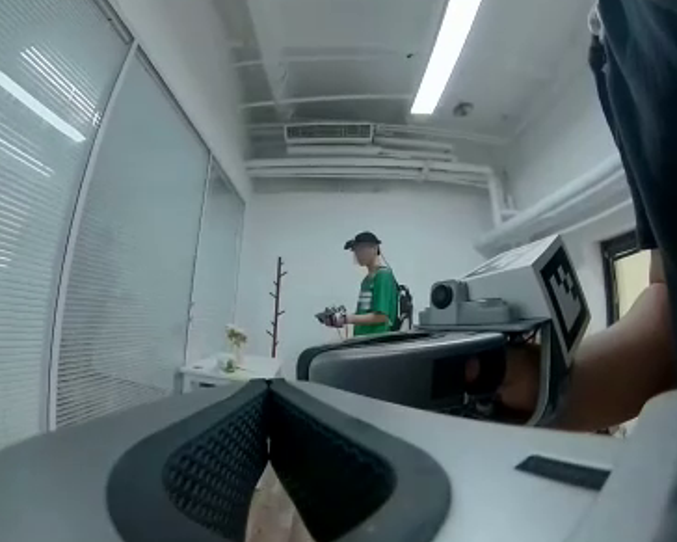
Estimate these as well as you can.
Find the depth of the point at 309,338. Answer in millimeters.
~2799 millimeters
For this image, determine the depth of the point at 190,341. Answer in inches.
~66.6 inches
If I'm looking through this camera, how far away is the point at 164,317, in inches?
~54.2 inches
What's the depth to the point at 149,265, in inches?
~47.8 inches
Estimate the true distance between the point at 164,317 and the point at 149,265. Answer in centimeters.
~34.0 centimeters
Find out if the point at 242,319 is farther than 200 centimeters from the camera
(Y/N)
Y
